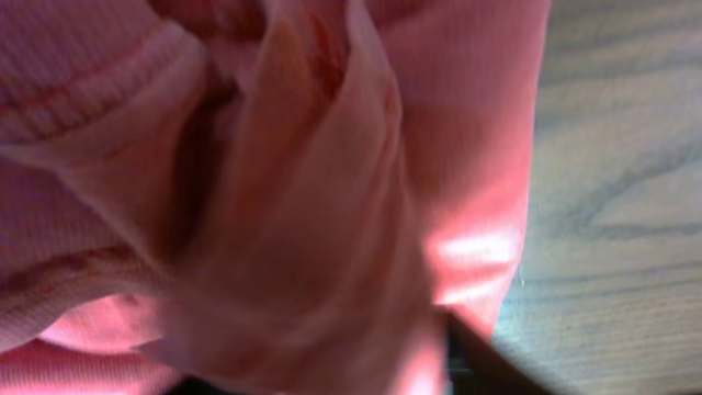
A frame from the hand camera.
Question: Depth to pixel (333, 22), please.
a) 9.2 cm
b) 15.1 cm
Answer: a

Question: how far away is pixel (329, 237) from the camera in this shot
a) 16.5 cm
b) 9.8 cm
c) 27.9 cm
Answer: b

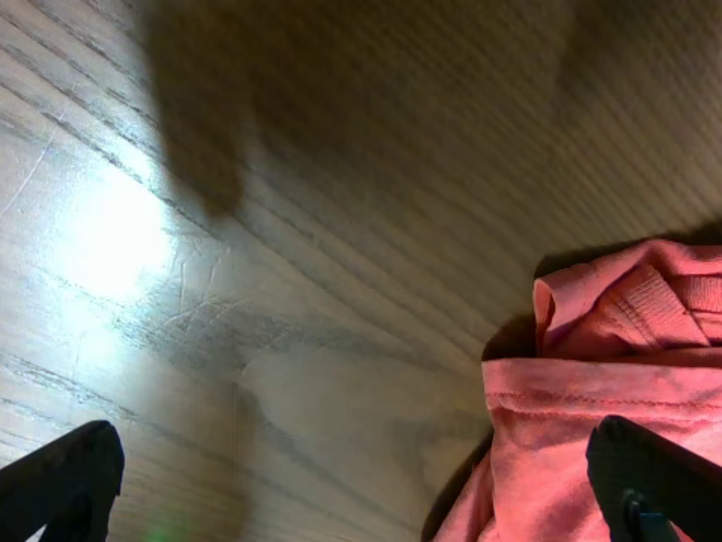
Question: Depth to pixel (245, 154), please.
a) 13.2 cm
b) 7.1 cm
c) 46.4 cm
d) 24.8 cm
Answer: a

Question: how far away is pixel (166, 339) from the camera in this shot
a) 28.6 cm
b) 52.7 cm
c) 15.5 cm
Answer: c

